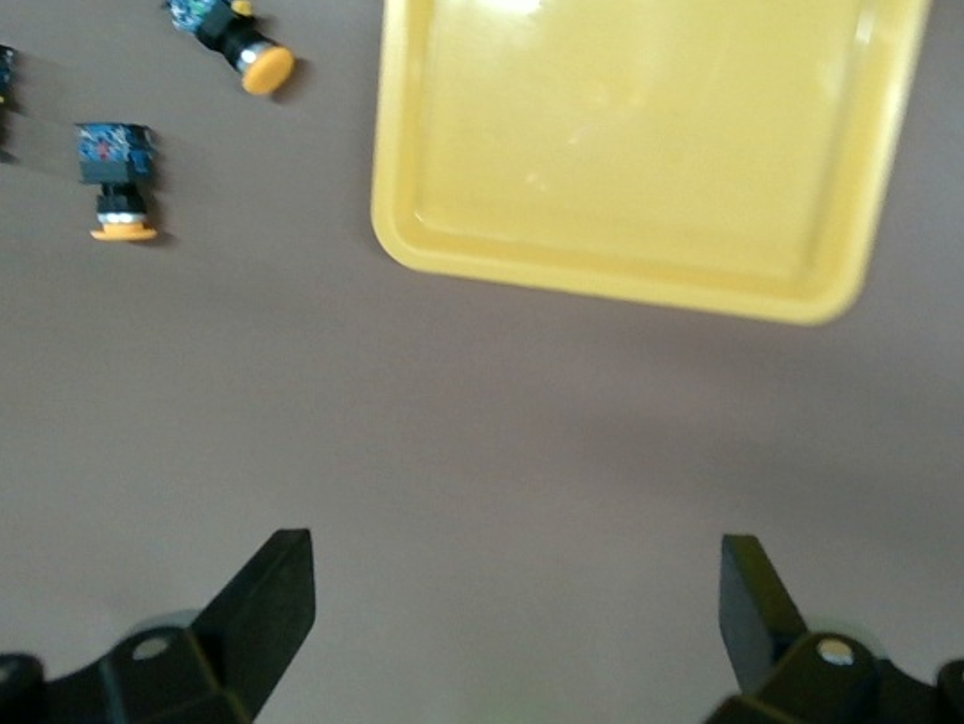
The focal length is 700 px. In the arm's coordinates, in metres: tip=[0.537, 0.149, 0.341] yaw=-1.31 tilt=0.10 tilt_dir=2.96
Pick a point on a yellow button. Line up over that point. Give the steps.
Yellow button: at (264, 77)
Going straight down, the gripper lands at: (569, 283)
Offset right in the picture ≈ -0.197 m
Offset up in the picture ≈ 0.141 m
Picture right, in the arm's axes = (cos(yaw), sin(yaw)) = (cos(-1.31), sin(-1.31)) = (0.258, -0.966)
Picture up, in the arm's axes = (-sin(yaw), cos(yaw)) = (0.966, 0.258)
Move = offset right × picture right + offset up × picture up = -0.197 × (0.258, -0.966) + 0.141 × (0.966, 0.258) = (0.085, 0.227) m
Target = tip + move = (0.537, 0.149) + (0.085, 0.227) = (0.622, 0.376) m
Distance to move = √(0.085² + 0.227²) = 0.242 m
Already lined up (within 0.02 m)? 0.242 ≥ 0.02, so no
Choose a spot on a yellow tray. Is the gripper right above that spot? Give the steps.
Yellow tray: at (645, 68)
Going straight down, the gripper lands at: (569, 283)
Offset right in the picture ≈ 0.053 m
Offset up in the picture ≈ 0.144 m
Picture right, in the arm's axes = (cos(yaw), sin(yaw)) = (cos(-1.31), sin(-1.31)) = (0.258, -0.966)
Picture up, in the arm's axes = (-sin(yaw), cos(yaw)) = (0.966, 0.258)
Move = offset right × picture right + offset up × picture up = 0.053 × (0.258, -0.966) + 0.144 × (0.966, 0.258) = (0.153, -0.014) m
Target = tip + move = (0.537, 0.149) + (0.153, -0.014) = (0.690, 0.135) m
Distance to move = √(0.153² + (-0.014)²) = 0.154 m
Lined up (within 0.02 m)? 0.154 ≥ 0.02, so no
